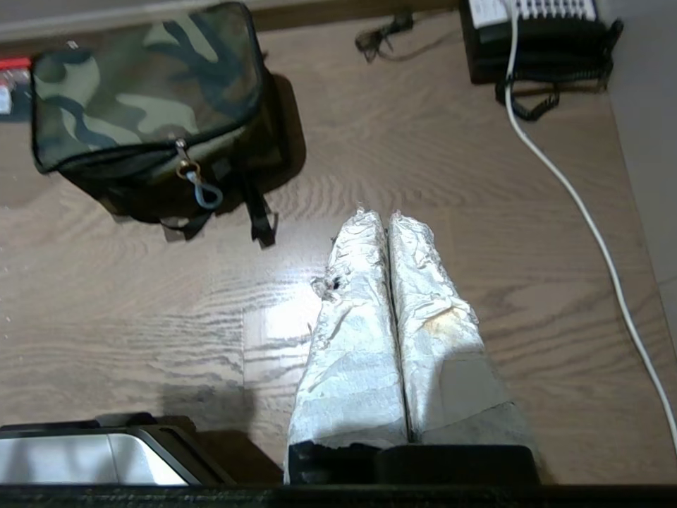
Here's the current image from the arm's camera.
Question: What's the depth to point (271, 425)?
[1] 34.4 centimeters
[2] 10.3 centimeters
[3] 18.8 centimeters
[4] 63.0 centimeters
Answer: 4

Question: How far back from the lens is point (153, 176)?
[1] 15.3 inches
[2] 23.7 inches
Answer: 2

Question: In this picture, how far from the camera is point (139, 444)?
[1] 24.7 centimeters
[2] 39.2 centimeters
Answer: 2

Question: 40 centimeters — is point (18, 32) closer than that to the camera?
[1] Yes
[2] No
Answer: 2

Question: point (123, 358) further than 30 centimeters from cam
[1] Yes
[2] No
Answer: 1

